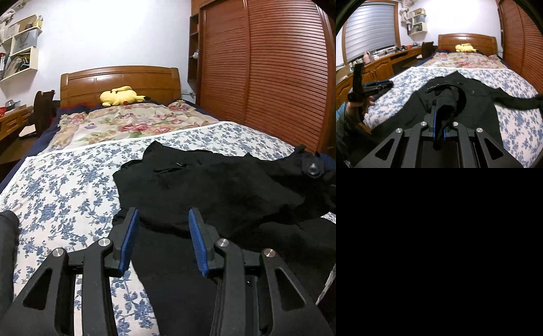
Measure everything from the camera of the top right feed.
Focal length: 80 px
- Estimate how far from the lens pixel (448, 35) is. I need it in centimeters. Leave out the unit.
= 164.2
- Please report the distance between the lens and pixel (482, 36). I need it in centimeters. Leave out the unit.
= 133.9
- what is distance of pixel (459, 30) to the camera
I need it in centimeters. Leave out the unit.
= 151.1
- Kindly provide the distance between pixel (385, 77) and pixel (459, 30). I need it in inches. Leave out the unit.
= 72.6
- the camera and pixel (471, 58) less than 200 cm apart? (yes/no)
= yes
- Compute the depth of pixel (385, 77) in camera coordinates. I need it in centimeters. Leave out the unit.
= 119.8
